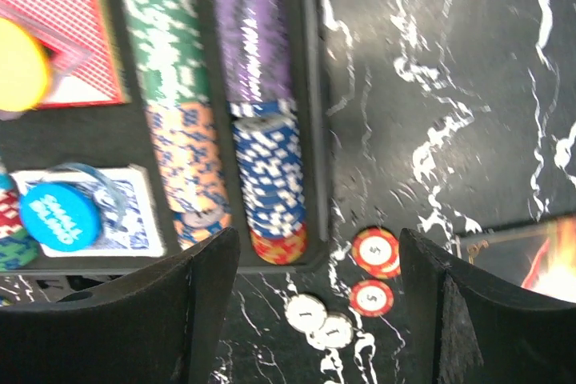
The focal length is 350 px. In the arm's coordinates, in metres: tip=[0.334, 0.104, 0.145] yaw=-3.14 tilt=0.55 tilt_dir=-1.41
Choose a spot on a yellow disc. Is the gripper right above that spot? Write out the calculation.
Yellow disc: at (22, 62)
Going straight down, the gripper lands at: (338, 162)
Gap right in the picture ≈ -0.169 m
Gap up in the picture ≈ 0.073 m
Picture right, in the arm's axes = (cos(yaw), sin(yaw)) = (cos(-3.14), sin(-3.14)) = (-1.000, -0.002)
Picture up, in the arm's axes = (-sin(yaw), cos(yaw)) = (0.002, -1.000)
Move = gap right × picture right + gap up × picture up = -0.169 × (-1.000, -0.002) + 0.073 × (0.002, -1.000) = (0.169, -0.073) m
Goal = tip + move = (0.334, 0.104) + (0.169, -0.073) = (0.503, 0.031) m
Distance to move = √(0.169² + (-0.073)²) = 0.184 m
Lined up (within 0.02 m)? 0.184 ≥ 0.02, so no
